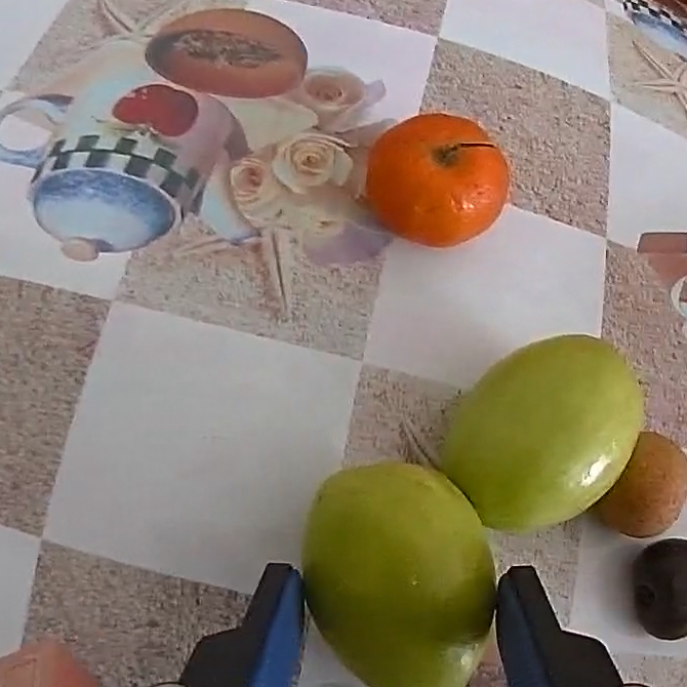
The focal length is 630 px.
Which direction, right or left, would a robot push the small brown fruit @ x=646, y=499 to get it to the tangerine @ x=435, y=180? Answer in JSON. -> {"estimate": "left"}
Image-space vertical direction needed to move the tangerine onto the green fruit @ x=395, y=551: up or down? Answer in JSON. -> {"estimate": "down"}
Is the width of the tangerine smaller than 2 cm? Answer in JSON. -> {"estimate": false}
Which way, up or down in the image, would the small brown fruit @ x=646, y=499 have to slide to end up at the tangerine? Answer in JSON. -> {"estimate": "up"}
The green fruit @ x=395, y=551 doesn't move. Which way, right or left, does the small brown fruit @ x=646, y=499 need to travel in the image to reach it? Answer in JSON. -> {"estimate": "left"}
